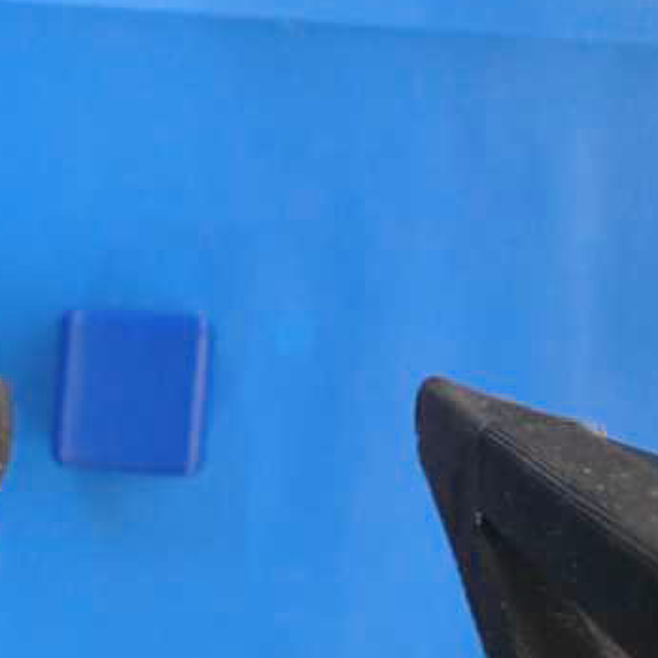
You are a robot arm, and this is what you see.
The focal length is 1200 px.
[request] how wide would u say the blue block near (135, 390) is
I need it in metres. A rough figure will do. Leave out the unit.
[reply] 0.04
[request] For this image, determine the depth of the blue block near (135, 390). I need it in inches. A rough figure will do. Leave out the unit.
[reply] 12
